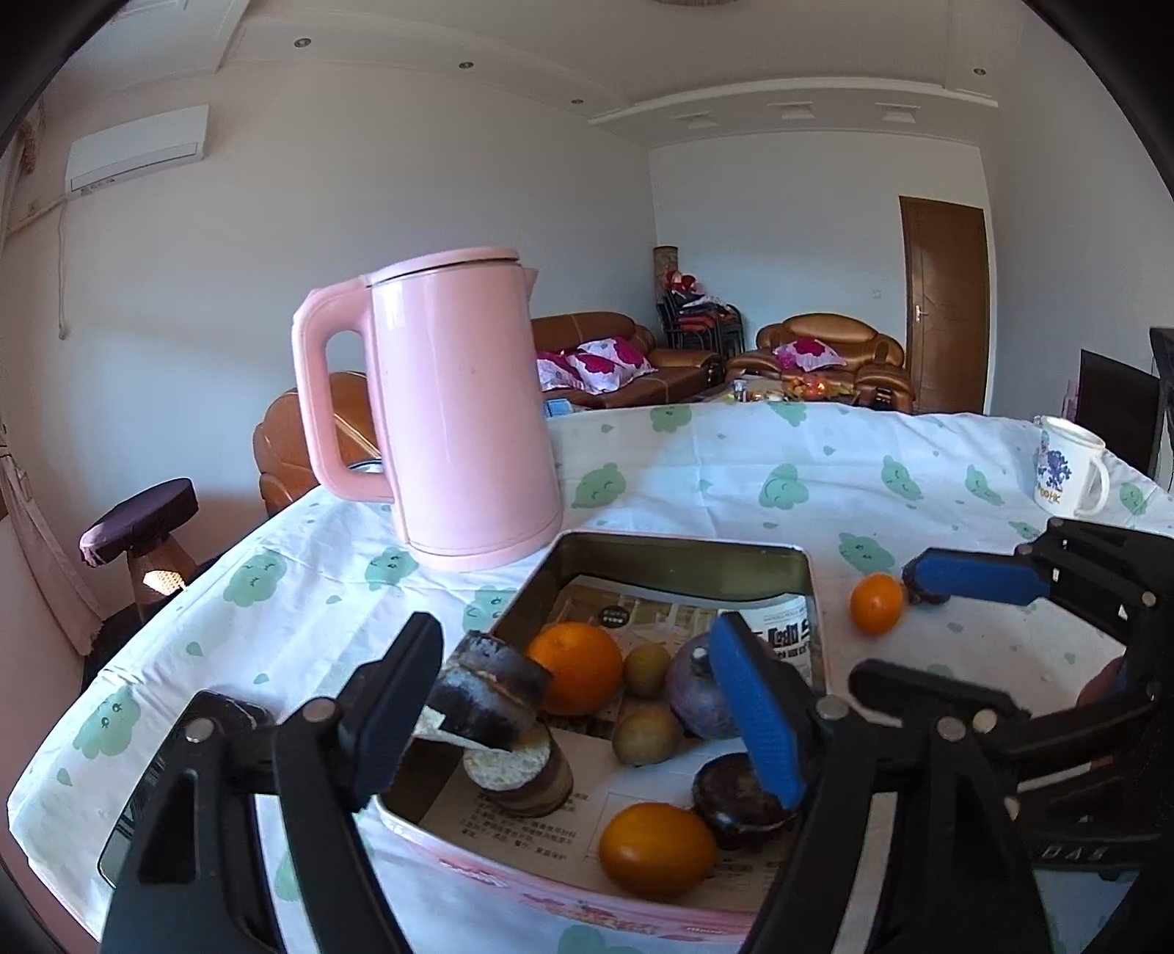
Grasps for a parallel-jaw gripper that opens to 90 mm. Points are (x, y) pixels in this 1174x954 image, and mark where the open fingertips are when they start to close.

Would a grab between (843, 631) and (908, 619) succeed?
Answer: Yes

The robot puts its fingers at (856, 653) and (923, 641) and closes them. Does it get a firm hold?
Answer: No

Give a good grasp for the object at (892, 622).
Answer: [[831, 603], [912, 631]]

